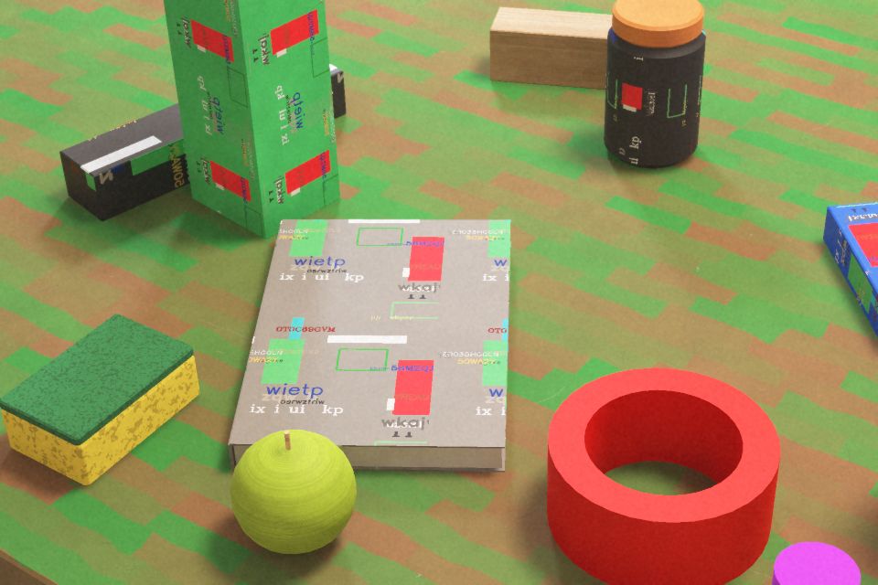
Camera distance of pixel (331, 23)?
roughly 48.5 inches

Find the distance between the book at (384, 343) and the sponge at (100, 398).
roughly 6.3 inches

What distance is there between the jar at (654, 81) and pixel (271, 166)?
roughly 9.8 inches

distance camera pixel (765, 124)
roughly 42.8 inches

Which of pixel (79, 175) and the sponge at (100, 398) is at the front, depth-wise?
the sponge at (100, 398)

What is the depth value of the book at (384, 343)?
roughly 34.4 inches

